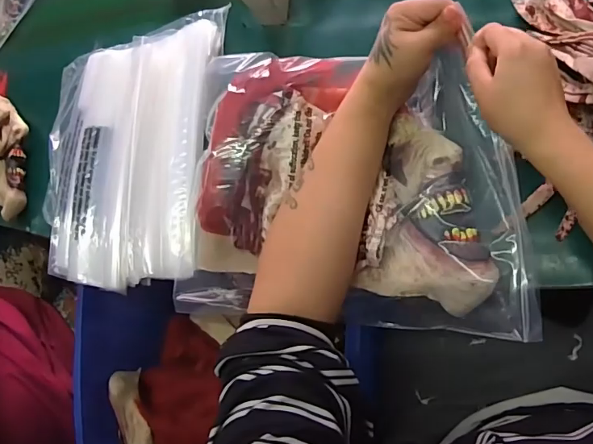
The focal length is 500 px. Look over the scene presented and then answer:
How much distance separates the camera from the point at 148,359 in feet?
2.82

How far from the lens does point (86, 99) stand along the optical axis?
0.68 meters

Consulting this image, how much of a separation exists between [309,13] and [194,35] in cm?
15.8

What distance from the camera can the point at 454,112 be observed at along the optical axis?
429 mm

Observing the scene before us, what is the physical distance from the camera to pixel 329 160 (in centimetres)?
44.6

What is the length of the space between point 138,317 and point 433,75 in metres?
0.64

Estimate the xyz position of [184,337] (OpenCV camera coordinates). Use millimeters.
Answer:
(-212, 209, 879)

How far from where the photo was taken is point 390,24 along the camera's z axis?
0.42 m

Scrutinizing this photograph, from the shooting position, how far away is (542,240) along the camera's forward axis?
432 millimetres

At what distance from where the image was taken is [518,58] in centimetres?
34.1

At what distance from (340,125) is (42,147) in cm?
56.8

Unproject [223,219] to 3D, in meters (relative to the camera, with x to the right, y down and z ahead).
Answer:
(-0.075, -0.001, 0.500)

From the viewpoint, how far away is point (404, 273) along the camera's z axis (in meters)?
0.45

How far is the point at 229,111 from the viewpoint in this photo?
0.50 meters

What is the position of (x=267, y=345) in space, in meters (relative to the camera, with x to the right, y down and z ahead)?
(-0.027, 0.098, 0.393)
